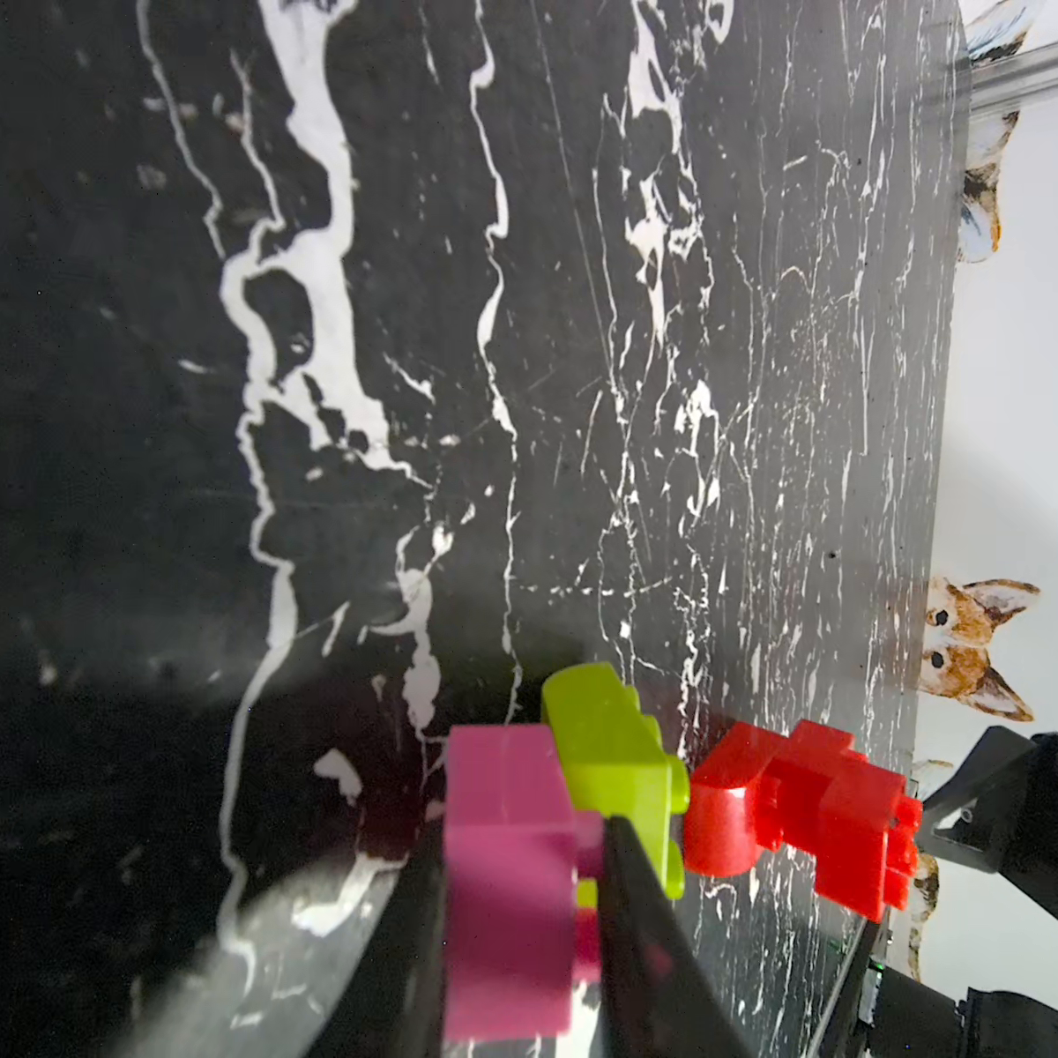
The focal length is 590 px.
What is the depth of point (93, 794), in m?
0.07
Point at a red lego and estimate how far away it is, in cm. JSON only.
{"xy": [794, 791], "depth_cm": 20.7}
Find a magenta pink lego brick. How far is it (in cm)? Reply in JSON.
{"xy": [518, 839], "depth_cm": 8.4}
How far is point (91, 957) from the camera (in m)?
0.07
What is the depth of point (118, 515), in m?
0.07
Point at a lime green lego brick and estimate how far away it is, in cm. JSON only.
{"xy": [629, 780], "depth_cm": 11.0}
